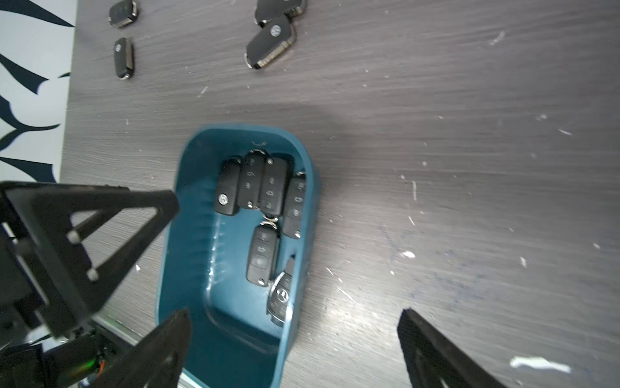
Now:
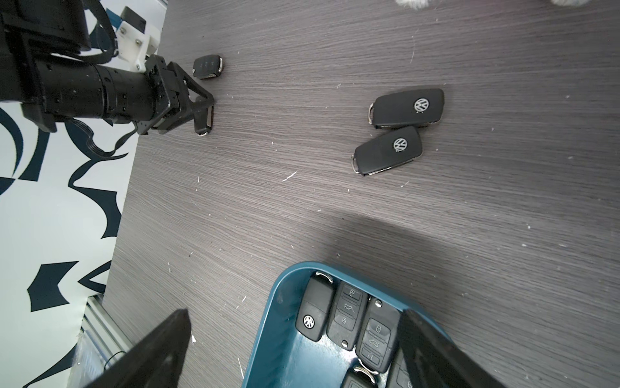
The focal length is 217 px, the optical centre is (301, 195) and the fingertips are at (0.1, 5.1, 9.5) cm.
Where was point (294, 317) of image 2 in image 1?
[212, 203]
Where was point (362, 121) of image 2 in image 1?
[253, 26]
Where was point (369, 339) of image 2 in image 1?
[267, 192]
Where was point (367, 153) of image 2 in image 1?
[255, 46]
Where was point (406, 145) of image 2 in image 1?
[280, 29]
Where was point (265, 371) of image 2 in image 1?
[187, 248]
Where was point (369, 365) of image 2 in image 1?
[270, 214]
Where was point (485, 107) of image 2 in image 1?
out of view
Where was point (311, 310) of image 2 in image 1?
[224, 189]
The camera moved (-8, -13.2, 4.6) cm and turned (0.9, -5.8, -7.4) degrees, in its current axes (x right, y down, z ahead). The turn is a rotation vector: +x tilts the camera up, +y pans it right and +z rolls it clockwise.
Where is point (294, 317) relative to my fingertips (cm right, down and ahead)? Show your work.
In image 1: (212, 203)
Lens distortion: small
Corrected for the turn = (212, 203) rotated by (-0.9, 5.8, 7.4) degrees = (236, 196)
Parallax in y = 196 − 317 = -121 px
Pixels from centre = 196 − 195 = 1 px
Depth = (focal length × move down − pixels from centre × move ahead) ÷ parallax = (217 × (-13.2) − 1 × 4.6) ÷ (-121) = (-2864.4 − 4.6) ÷ (-121) = -2869 ÷ (-121) = 23.7 cm
Right of the camera ≈ -0.8 cm
Down from the camera ≈ 12.5 cm
From the fingertips = (right, down, depth) − fingertips = (-0.8, 12.5, 23.7) − (0.1, 5.1, 9.5) = (-0.9, 7.4, 14.2) cm
Between the fingers? no
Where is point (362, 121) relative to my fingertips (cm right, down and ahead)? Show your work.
In image 1: (253, 26)
Lens distortion: small, but non-square pixels can throw off triangulation
Estimated depth ≈ 25.6 cm
Right of the camera ≈ 7.2 cm
Down from the camera ≈ -8.1 cm
From the fingertips = (right, down, depth) − fingertips = (7.2, -8.1, 25.6) − (0.1, 5.1, 9.5) = (7.1, -13.2, 16.1) cm
Between the fingers? no
